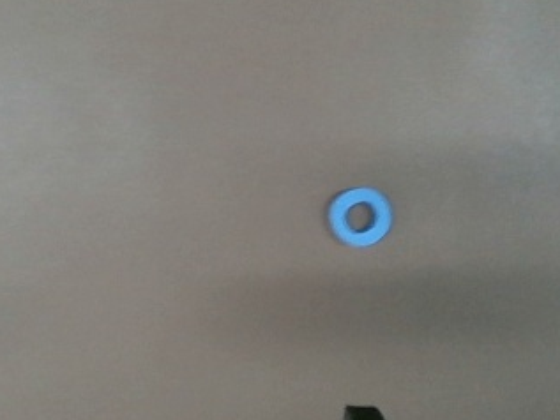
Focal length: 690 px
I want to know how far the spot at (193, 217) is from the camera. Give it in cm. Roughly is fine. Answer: 38 cm from the camera.
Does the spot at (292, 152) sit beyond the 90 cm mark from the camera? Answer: no
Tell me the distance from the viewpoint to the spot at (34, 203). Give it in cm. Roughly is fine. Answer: About 37 cm from the camera.
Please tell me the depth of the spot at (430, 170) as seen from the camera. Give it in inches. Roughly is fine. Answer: Around 16 in.
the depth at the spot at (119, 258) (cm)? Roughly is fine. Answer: Estimated at 38 cm.
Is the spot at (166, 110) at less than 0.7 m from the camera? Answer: yes
